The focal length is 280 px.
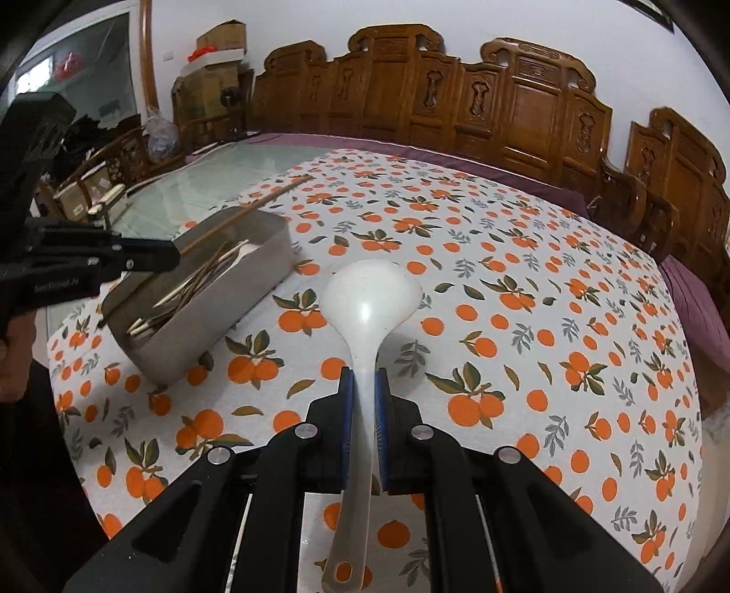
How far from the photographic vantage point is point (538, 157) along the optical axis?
0.871 meters

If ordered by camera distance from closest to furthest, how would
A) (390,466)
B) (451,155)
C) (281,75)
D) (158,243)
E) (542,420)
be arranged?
(390,466) < (158,243) < (542,420) < (451,155) < (281,75)

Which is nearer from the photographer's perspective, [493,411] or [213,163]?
[493,411]

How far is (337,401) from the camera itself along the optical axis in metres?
0.095

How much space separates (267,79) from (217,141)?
1.831ft

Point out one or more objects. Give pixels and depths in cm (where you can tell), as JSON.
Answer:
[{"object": "chopstick", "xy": [256, 205]}, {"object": "tray", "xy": [219, 319], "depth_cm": 22.9}, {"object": "white plastic ladle", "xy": [370, 292], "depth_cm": 13.2}]

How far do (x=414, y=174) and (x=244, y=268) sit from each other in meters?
0.432

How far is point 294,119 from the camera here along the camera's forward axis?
1.401 metres

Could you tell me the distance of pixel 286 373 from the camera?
214mm

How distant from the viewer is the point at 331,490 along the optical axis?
2.52 inches

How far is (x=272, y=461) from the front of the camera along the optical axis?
0.064m

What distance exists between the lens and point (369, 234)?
0.354m

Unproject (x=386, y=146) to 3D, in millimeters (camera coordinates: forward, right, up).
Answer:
(1093, 101, 712)

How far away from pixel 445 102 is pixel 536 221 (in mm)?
953

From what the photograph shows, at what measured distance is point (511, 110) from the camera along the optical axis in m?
0.840

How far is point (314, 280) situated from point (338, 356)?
9.9cm

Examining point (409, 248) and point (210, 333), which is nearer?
point (210, 333)

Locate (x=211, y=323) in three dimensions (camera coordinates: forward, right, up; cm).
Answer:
(22.1, -13.4, -1.3)
